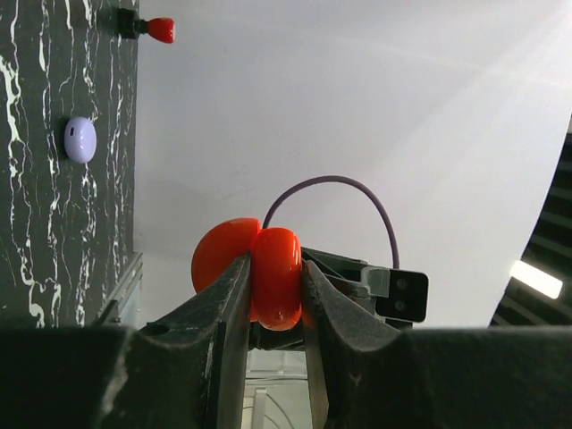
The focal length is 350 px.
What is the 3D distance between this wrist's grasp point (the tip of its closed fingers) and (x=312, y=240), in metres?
0.669

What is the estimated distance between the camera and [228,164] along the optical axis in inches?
29.31

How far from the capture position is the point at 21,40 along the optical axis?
0.277 meters

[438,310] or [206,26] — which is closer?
[206,26]

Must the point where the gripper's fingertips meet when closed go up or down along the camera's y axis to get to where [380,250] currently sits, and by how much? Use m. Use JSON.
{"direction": "down", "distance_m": 0.062}

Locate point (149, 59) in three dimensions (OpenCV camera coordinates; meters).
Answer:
(-0.247, -0.299, 0.660)

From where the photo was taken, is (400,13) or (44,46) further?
(400,13)

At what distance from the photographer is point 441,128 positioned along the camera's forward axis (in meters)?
0.768

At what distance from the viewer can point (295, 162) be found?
75.8cm

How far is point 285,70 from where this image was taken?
2.310ft

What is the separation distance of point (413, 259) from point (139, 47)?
0.756 m

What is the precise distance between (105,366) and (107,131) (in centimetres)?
53.9

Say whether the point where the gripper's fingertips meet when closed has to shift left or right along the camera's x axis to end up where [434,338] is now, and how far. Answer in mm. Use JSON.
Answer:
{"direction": "right", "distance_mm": 17}

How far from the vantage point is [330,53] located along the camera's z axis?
2.315ft

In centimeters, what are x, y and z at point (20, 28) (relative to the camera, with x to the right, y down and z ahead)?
(-20.4, -14.8, 27.3)

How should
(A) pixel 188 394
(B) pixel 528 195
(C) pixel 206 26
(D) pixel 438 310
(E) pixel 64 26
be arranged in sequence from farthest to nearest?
(D) pixel 438 310
(B) pixel 528 195
(C) pixel 206 26
(E) pixel 64 26
(A) pixel 188 394

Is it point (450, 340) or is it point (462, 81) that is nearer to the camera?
point (450, 340)

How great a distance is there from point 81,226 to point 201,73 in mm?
397

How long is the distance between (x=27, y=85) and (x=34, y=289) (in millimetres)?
184

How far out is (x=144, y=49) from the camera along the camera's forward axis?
25.64 inches

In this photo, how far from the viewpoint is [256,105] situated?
0.716 m

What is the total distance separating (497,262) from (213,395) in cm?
100.9

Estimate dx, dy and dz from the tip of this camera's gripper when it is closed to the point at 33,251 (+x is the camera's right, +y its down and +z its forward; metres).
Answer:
(-0.227, 0.013, 0.172)

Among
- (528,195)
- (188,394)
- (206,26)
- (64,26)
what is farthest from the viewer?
(528,195)

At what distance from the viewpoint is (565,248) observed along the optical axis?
2029 millimetres

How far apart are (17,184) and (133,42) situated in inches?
16.09

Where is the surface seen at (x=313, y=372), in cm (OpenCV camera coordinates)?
(0.9, 4.1, 9.1)
